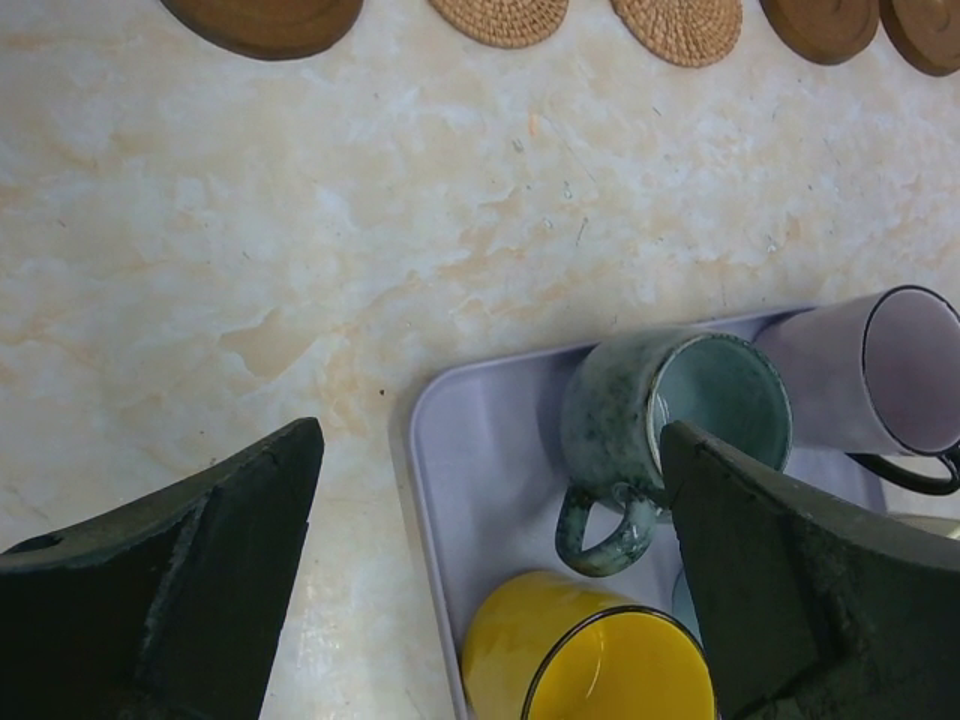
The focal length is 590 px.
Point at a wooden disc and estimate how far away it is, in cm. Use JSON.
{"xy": [921, 29], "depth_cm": 46.6}
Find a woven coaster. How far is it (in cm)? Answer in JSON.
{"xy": [692, 33], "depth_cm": 38.5}
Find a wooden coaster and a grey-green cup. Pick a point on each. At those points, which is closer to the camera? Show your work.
Wooden coaster: at (825, 30), depth: about 42.3 cm
Grey-green cup: at (651, 378), depth: about 24.2 cm
Compare the depths: 24.2 < 42.3
Answer: grey-green cup
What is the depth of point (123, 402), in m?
0.25
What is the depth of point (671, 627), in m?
0.23
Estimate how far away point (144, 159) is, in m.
0.27
